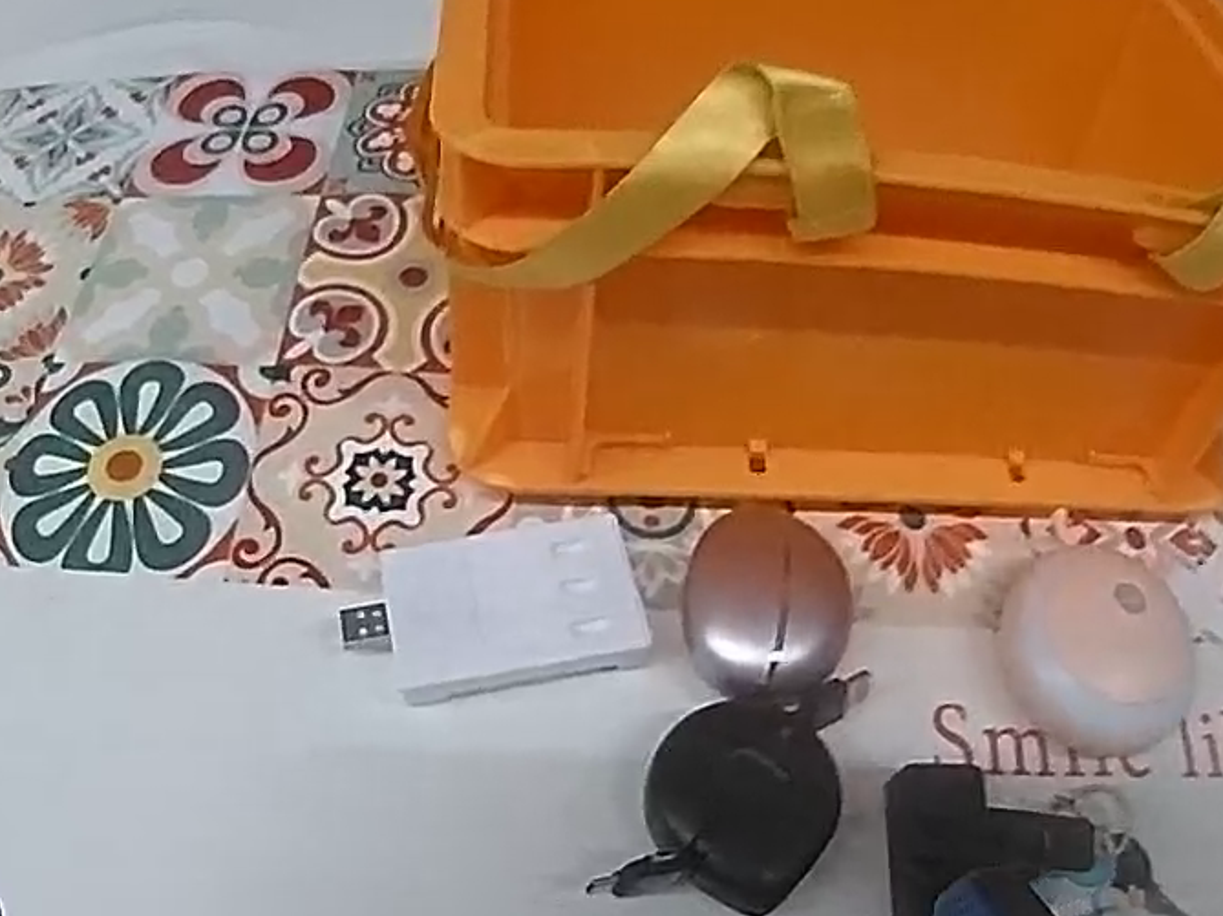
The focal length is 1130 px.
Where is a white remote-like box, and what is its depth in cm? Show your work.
Pixel: (520, 609)
Endpoints: (387, 629), (637, 584)
Apparent size = √((637 - 387)² + (629 - 584)²) = 254 px
True size ≈ 7.7 cm
Depth = focal length × true size / apparent size = 1130 × 7.7 / 254 = 34.3 cm
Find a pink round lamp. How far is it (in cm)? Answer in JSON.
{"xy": [1099, 655], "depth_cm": 30.3}
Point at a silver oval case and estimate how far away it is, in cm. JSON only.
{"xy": [766, 600], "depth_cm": 32.0}
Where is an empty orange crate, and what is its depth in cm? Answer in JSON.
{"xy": [867, 216], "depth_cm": 25.2}
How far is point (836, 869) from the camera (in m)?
0.305
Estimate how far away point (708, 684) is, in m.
0.324
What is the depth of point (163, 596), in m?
0.359
